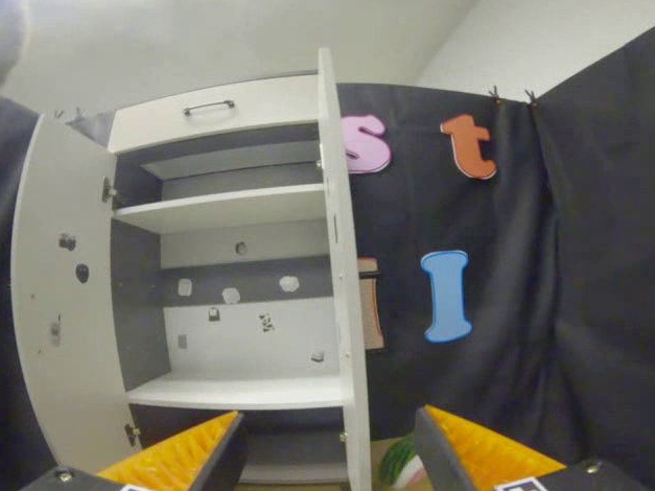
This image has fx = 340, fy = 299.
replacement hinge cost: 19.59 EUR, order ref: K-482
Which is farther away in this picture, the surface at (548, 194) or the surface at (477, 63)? surface at (477, 63)
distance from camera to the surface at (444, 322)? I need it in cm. 95.2
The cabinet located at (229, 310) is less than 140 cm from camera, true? yes
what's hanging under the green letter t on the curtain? The t is orange-red, not green; a blue letter is below it.
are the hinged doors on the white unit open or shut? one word Open
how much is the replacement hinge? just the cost 19.59 EUR
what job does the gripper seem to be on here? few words Unclear, maybe something with the cupboard; the gripper looks empty.
